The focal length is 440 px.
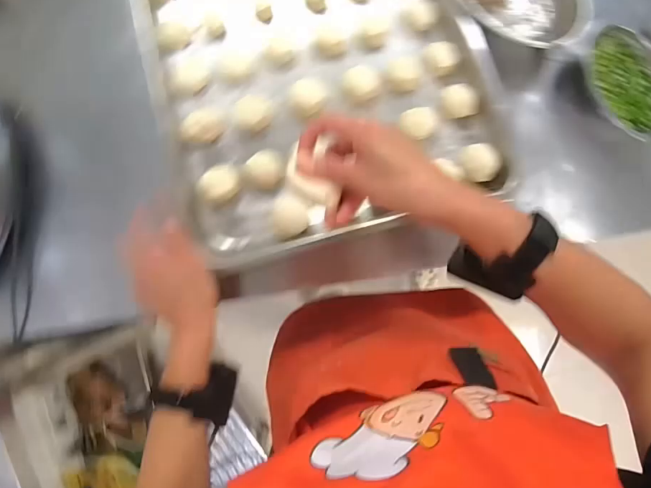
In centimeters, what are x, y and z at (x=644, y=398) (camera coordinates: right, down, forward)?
(22.1, 9.6, 23.0)

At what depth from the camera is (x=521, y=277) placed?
31.1cm

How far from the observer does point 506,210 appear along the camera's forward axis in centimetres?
30.3

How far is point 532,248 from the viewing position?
296 mm

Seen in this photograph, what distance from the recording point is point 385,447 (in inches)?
11.12

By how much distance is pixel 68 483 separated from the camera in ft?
2.70

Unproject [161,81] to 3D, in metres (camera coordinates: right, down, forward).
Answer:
(-0.186, -0.195, 0.470)

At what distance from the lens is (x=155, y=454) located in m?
0.33

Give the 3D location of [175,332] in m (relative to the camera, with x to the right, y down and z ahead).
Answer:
(-0.144, 0.085, 0.402)

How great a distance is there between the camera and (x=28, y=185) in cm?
50.8

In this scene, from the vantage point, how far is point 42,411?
34.04 inches

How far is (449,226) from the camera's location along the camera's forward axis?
1.036 feet
